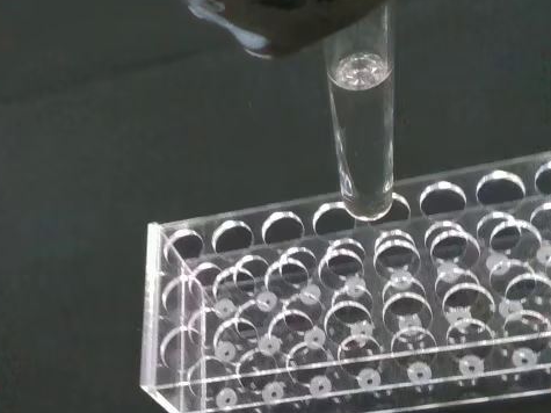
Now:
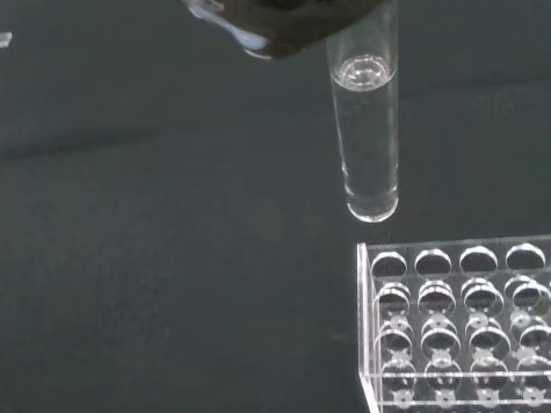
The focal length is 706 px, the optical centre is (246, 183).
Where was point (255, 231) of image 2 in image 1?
[74, 217]
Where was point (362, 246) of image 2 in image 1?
[153, 227]
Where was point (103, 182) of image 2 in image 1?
out of view
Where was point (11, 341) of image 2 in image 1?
out of view
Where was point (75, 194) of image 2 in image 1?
out of view
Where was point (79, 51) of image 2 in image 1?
out of view
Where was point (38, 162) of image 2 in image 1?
out of view
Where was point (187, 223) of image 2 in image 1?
out of view
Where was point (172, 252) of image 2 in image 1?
out of view
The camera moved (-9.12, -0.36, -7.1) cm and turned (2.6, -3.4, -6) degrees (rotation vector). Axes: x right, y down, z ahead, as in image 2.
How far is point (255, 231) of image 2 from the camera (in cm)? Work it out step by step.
Match in image 1: (74, 217)
Lens distortion: small
Corrected for the turn = (74, 217) rotated by (-2.6, 3.4, 6) degrees = (113, 233)
Parallax in x = 113 - 255 = -142 px
Pixels from centre = 113 - 246 = -133 px
Depth = (focal length × move right - pixels from centre × move ahead) / parallax = (706 × (-9.12) - (-133) × (-7.1)) / (-142) = (-6438.72 - 944.3) / (-142) = -7383.02 / (-142) = 52.0 cm
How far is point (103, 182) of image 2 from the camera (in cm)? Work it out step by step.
Match in image 1: out of view, so can't triangulate
Depth ≈ 58.7 cm
